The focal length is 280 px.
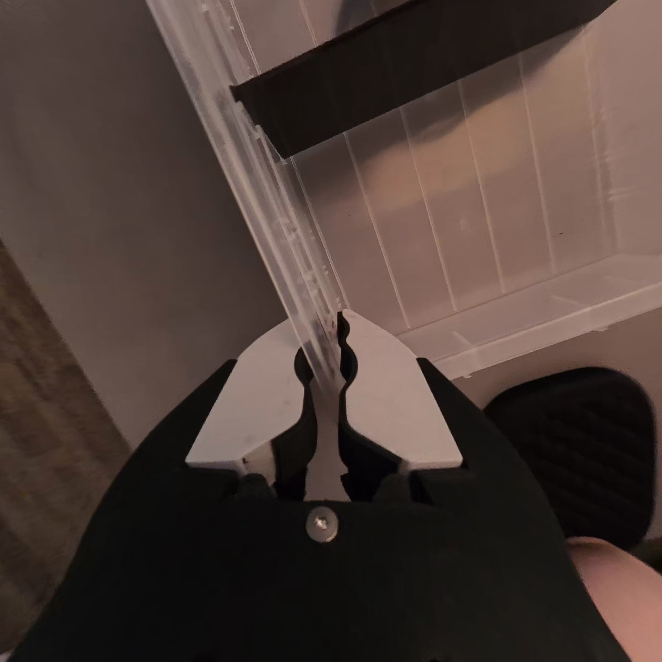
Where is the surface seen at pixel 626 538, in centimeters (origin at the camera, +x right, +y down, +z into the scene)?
(24.3, 17.1, 22.8)

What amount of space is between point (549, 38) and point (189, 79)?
0.641 ft

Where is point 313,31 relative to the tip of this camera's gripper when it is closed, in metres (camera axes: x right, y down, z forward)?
(-0.009, -0.154, 0.007)

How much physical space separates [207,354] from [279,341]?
0.390ft

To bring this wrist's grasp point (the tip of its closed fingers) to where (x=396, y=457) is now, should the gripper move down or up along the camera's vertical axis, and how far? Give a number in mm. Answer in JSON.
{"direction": "down", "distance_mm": 38}

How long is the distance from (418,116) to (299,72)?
0.316 feet

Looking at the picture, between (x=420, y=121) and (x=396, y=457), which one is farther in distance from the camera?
(x=420, y=121)

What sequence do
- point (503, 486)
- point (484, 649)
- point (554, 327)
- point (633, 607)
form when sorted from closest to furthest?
point (484, 649), point (503, 486), point (554, 327), point (633, 607)

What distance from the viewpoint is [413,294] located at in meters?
0.190

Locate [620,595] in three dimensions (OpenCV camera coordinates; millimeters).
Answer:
(181, 165, 173)

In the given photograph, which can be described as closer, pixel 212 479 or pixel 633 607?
pixel 212 479

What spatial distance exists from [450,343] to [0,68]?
0.973 ft

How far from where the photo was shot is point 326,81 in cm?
10.9

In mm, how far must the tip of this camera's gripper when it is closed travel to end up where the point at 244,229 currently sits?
85

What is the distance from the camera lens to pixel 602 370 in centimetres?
20.1

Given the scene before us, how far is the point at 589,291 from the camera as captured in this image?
160mm

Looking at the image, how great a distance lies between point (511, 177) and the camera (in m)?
0.172

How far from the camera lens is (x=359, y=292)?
0.619 feet

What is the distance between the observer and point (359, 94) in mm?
127

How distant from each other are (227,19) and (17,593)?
2217 mm

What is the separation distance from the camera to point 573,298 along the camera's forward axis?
15.8cm

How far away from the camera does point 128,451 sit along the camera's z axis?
1.077 metres

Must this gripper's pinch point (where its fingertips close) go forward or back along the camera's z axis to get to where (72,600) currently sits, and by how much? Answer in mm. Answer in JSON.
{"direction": "back", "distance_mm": 100}

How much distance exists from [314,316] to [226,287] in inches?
3.99

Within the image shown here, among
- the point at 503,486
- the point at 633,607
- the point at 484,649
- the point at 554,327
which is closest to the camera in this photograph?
the point at 484,649

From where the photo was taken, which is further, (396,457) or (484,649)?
(396,457)

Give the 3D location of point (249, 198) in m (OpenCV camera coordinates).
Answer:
(-0.025, -0.041, 0.086)
